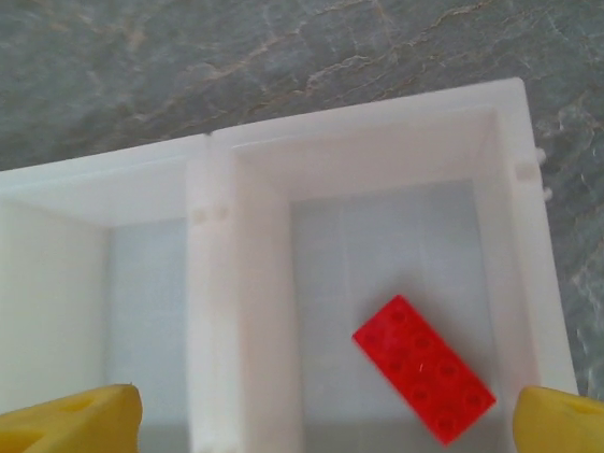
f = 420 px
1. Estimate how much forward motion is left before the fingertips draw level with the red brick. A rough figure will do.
8 cm
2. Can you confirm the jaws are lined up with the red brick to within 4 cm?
No
